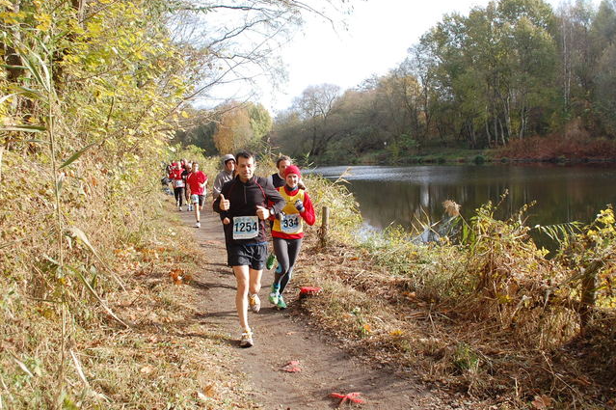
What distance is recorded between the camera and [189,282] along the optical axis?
6437 mm

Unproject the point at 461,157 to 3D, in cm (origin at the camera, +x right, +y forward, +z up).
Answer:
(1792, 5152, 554)

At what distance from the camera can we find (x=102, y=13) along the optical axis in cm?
513

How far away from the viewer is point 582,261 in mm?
4246

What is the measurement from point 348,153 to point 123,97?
58.6m

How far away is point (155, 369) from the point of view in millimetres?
3359

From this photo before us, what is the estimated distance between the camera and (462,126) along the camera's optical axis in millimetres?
58257

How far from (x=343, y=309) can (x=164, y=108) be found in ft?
13.0

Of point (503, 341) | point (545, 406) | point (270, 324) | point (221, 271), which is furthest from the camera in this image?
point (221, 271)

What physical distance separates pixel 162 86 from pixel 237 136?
30.2 m

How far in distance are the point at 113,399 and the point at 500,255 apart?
13.2ft

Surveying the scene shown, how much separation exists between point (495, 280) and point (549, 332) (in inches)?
30.4

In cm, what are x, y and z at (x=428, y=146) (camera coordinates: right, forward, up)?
(1651, 6025, 809)

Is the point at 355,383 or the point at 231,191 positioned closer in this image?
the point at 355,383

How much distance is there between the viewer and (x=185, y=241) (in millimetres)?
9166

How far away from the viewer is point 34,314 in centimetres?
330

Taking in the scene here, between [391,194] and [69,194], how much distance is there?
73.5 ft

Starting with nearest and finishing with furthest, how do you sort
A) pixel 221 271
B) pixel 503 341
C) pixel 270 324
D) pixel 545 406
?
pixel 545 406
pixel 503 341
pixel 270 324
pixel 221 271

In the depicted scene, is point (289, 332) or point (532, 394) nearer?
point (532, 394)

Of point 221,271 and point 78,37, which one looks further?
point 221,271

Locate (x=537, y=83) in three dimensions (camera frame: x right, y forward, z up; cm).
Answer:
(2384, 4599, 1265)

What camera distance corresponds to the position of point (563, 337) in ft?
13.4

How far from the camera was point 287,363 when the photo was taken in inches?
166
